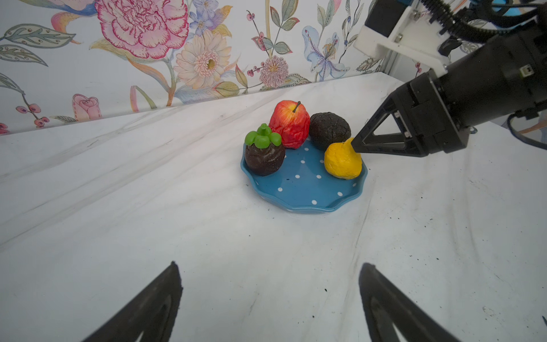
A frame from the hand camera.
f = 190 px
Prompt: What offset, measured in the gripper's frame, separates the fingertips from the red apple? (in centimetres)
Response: Right by 2.8 centimeters, then up by 1.3 centimeters, then forward by 22.6 centimeters

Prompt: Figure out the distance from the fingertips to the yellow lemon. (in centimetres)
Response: 20.3 centimeters

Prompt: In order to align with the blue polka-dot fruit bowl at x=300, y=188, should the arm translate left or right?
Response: Right

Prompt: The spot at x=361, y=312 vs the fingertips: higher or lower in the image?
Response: Lower

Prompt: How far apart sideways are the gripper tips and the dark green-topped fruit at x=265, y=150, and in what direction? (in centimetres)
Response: Left by 0.8 centimeters

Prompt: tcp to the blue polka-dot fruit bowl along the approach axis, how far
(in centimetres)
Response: 17.4 centimeters

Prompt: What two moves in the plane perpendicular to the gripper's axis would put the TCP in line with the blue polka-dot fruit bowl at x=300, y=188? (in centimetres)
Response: Right by 4.4 centimeters, then down by 6.5 centimeters

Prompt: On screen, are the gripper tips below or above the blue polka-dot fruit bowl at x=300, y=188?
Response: Below

